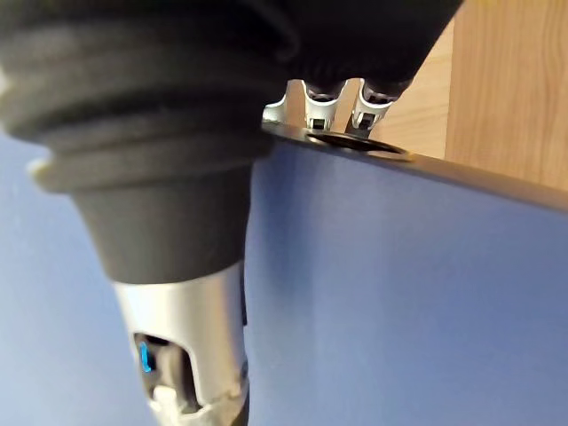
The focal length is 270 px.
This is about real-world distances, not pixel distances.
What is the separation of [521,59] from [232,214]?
45.3 cm

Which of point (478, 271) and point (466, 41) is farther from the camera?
point (466, 41)

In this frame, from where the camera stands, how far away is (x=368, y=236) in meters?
0.08

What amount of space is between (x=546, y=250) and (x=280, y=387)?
0.12 m

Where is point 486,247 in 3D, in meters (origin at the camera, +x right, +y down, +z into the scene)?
(0.058, 0.006, 0.073)

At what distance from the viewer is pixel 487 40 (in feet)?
1.17

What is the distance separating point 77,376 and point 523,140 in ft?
1.67

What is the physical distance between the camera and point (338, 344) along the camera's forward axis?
114 mm

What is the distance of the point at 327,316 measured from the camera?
0.367 feet

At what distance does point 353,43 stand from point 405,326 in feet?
0.34

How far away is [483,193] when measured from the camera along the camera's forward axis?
0.09 metres

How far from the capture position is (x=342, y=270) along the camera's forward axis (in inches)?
3.55

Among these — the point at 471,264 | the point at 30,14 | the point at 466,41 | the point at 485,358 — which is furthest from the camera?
the point at 466,41

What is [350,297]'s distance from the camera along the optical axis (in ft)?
0.32

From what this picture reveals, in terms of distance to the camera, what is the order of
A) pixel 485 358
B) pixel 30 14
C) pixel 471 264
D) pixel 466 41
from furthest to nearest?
pixel 466 41, pixel 485 358, pixel 471 264, pixel 30 14

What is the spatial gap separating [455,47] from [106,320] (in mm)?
568

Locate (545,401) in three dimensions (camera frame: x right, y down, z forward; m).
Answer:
(0.108, 0.071, 0.102)

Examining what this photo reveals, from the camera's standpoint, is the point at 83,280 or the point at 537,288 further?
the point at 83,280

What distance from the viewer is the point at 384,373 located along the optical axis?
4.43 inches

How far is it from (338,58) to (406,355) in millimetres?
114

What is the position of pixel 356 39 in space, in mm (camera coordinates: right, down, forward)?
(22, -51, 73)

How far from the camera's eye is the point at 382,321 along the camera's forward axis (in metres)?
0.11
